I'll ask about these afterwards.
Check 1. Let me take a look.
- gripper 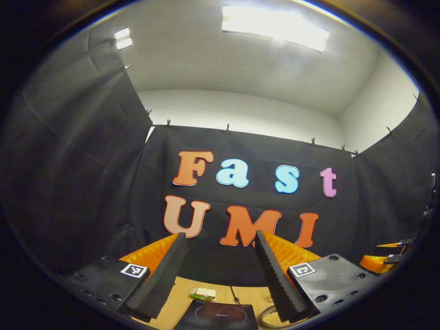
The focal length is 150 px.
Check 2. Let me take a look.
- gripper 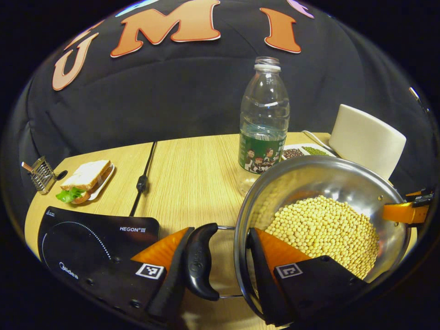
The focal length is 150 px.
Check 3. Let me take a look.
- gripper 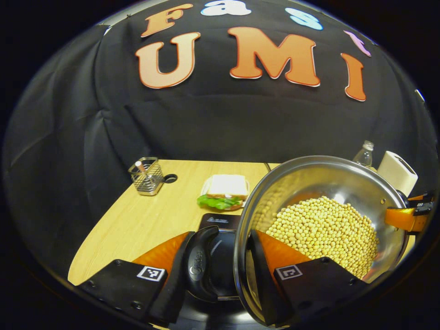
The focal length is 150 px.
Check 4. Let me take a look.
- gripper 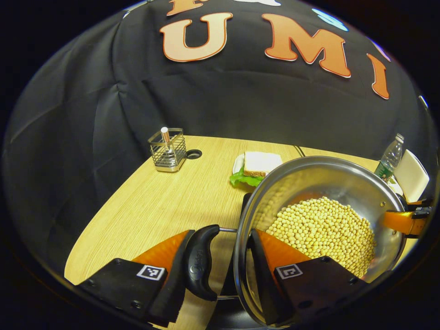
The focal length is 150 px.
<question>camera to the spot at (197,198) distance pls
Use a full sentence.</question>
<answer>In this image, the depth of the spot at (197,198) is roughly 0.30 m.</answer>
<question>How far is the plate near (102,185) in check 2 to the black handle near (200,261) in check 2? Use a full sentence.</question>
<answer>The vector from the plate near (102,185) in check 2 to the black handle near (200,261) in check 2 has a length of 0.29 m.</answer>
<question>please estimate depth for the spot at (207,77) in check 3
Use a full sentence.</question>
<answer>The distance from the camera to the spot at (207,77) in check 3 is 0.45 m.</answer>
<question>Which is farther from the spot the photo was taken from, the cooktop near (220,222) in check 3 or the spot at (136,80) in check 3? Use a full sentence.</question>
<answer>Of the cooktop near (220,222) in check 3 and the spot at (136,80) in check 3, the one sitting further away is the spot at (136,80) in check 3.</answer>
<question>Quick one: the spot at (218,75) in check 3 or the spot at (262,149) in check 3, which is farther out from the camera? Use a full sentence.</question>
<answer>Between the spot at (262,149) in check 3 and the spot at (218,75) in check 3, the object deeper in the scene is the spot at (262,149) in check 3.</answer>
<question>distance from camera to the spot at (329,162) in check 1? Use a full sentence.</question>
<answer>As far as I can tell, the spot at (329,162) in check 1 is 0.97 m from the camera.</answer>
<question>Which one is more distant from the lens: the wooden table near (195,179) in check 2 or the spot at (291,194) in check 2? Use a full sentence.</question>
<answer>Given the wooden table near (195,179) in check 2 and the spot at (291,194) in check 2, the farther one from the lens is the wooden table near (195,179) in check 2.</answer>
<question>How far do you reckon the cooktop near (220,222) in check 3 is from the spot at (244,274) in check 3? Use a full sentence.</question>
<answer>The cooktop near (220,222) in check 3 and the spot at (244,274) in check 3 sit about 0.20 m from each other.</answer>
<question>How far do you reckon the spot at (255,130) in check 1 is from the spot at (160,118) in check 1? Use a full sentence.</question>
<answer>The direct distance between the spot at (255,130) in check 1 and the spot at (160,118) in check 1 works out to 1.68 m.</answer>
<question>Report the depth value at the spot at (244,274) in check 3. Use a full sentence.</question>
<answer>The camera sees the spot at (244,274) in check 3 at a depth of 0.08 m.</answer>
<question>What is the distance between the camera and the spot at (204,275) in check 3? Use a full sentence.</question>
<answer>Relative to the camera, the spot at (204,275) in check 3 sits at a depth of 0.07 m.</answer>
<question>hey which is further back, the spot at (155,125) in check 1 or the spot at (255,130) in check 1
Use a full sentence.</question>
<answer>Between the spot at (155,125) in check 1 and the spot at (255,130) in check 1, the object deeper in the scene is the spot at (255,130) in check 1.</answer>
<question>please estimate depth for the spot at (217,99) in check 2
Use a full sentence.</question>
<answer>The distance between the lens and the spot at (217,99) in check 2 is 0.39 m.</answer>
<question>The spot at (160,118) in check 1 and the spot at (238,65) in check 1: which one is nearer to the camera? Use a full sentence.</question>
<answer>Of the spot at (160,118) in check 1 and the spot at (238,65) in check 1, the lower depth value goes to the spot at (238,65) in check 1.</answer>
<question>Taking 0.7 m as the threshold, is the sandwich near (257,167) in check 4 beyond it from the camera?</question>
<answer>No</answer>
